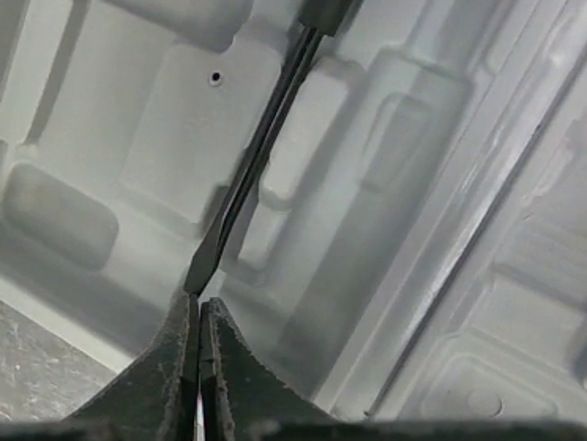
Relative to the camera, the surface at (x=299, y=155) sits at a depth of 14.7 centimeters.
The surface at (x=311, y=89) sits 14.1 centimeters from the camera.
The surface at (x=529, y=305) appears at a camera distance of 15.1 centimeters.
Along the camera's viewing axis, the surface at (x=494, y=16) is 13.3 centimeters out.
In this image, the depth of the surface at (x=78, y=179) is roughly 17.0 centimeters.
